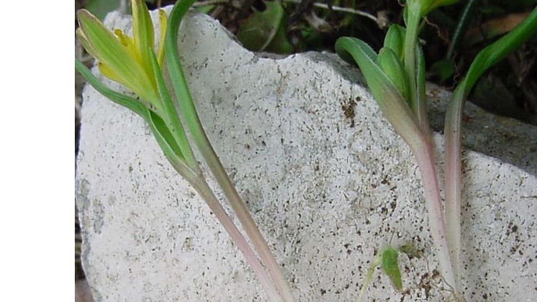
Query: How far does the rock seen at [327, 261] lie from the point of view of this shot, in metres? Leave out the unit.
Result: 0.28
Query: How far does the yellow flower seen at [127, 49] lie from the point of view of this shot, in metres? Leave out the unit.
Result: 0.28
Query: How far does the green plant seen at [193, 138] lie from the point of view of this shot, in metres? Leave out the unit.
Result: 0.28
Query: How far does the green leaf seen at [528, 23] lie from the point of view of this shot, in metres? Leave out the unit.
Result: 0.29
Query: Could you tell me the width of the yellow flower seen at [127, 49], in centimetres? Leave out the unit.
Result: 2
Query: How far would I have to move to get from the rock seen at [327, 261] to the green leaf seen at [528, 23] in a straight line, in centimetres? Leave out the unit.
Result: 8
